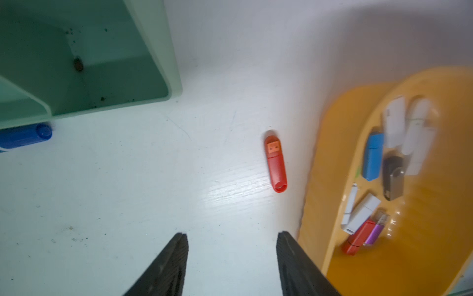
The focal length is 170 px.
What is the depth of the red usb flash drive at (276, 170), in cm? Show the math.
Actual size ≈ 6.5 cm
Edges: (270, 135), (281, 192)
Apparent size = √((281 - 270)² + (192 - 135)²) = 58 px
Distance from the camera = focal length · actual size / apparent size = 170 · 6.5 / 58 = 19.1 cm
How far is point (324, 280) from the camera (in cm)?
6.2
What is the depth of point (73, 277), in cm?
20.8
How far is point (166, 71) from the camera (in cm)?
11.0
